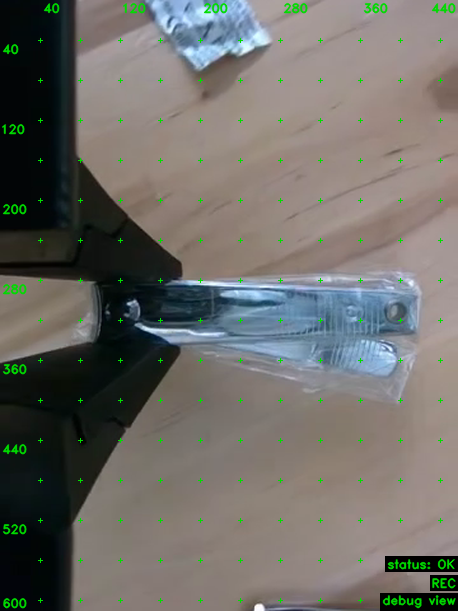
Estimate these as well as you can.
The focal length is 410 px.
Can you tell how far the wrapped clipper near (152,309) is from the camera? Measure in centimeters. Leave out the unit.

9.8

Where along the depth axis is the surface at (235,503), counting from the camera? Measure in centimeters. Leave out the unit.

12.5

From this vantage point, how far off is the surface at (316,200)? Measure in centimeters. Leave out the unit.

12.5

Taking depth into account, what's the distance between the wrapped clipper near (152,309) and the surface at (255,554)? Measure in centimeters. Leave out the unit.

8.0

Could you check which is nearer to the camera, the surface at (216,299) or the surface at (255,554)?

surface at (216,299)

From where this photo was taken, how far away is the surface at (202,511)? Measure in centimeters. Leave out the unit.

12.5

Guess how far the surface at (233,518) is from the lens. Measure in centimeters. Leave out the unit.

12.5

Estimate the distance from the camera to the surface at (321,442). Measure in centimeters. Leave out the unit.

12.5

